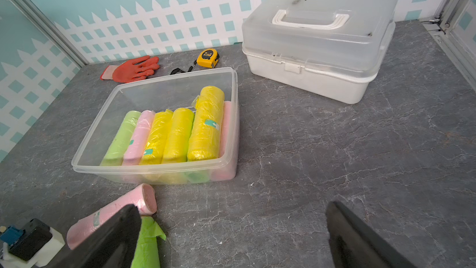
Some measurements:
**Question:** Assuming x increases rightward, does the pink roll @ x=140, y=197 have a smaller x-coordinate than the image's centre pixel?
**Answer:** Yes.

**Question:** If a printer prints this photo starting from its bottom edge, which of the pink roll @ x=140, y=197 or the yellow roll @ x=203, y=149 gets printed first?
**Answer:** The pink roll.

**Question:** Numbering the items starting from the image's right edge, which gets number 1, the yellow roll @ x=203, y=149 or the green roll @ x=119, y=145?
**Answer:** The yellow roll.

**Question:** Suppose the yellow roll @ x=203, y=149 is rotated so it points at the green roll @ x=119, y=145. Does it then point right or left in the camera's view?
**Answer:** Left.

